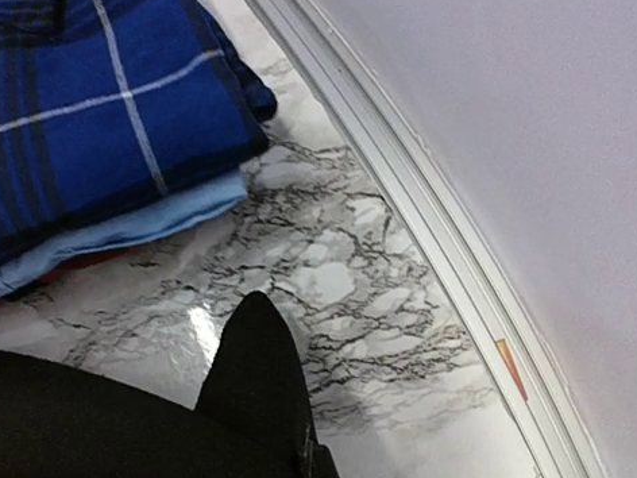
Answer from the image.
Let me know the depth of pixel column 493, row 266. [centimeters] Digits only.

24.3

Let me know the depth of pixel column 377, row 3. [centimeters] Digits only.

26.8

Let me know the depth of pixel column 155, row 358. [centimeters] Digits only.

22.8

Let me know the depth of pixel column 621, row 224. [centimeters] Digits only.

16.6

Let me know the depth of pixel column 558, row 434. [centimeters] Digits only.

21.3

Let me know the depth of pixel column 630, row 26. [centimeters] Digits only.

12.0

